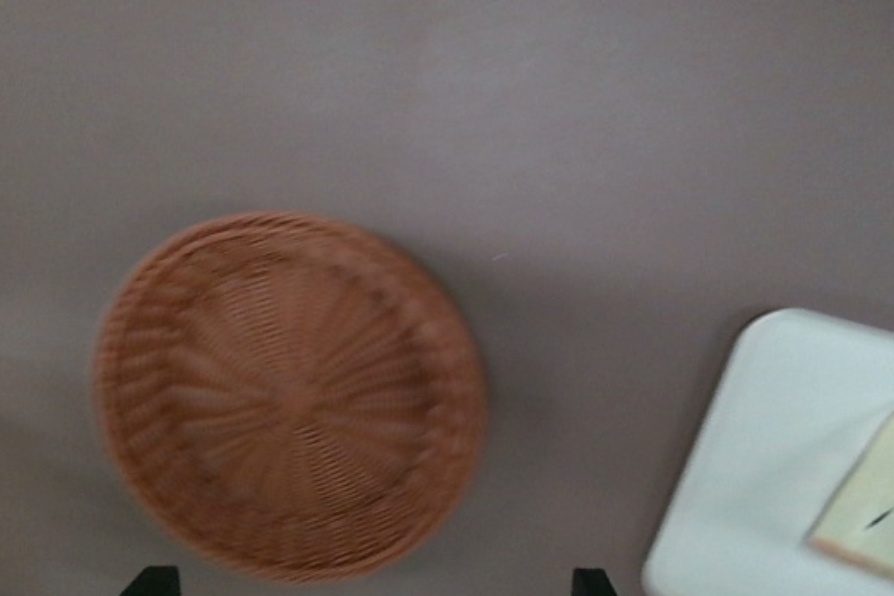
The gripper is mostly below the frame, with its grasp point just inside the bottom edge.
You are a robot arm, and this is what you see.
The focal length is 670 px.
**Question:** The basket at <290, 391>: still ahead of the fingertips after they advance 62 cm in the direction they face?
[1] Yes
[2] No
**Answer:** 2

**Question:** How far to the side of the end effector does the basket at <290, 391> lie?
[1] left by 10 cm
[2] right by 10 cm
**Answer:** 1

